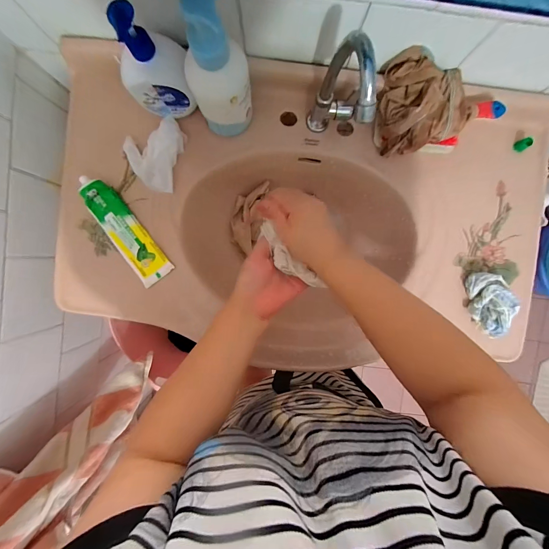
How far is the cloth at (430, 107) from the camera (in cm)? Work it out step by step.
Edges: (413, 45), (413, 152)
Real span ≈ 16.5 cm
Apparent span = 152 − 45 = 107 px
Focal length ≈ 280 px
Depth = focal length × real span / apparent span = 280 × 16.5 / 107 = 43.2 cm
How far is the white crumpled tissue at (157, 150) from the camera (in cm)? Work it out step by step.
Edges: (168, 116), (168, 193)
Real span ≈ 12.8 cm
Apparent span = 193 − 116 = 77 px
Depth = focal length × real span / apparent span = 280 × 12.8 / 77 = 46.5 cm
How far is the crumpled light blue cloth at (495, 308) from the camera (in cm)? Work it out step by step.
Edges: (491, 273), (491, 337)
Real span ≈ 10.6 cm
Apparent span = 337 − 273 = 64 px
Depth = focal length × real span / apparent span = 280 × 10.6 / 64 = 46.4 cm
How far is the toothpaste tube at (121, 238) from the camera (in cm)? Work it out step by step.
Edges: (81, 176), (160, 280)
Real span ≈ 21.5 cm
Apparent span = √((160 − 81)² + (280 − 176)²) = 131 px
Depth = focal length × real span / apparent span = 280 × 21.5 / 131 = 46.0 cm
